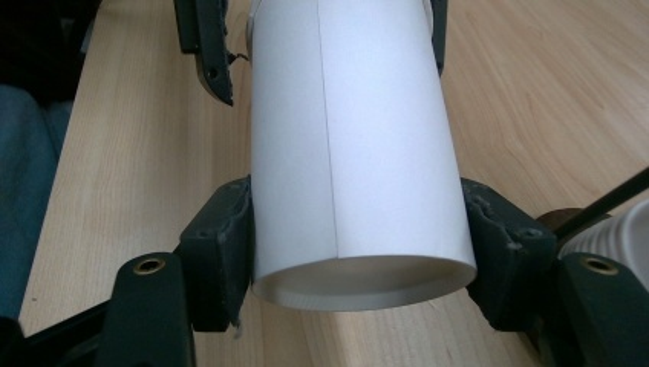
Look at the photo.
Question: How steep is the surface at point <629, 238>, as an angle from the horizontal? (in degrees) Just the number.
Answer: 67

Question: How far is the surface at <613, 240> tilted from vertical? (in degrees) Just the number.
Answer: 1

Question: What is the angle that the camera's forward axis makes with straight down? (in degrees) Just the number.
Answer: 32

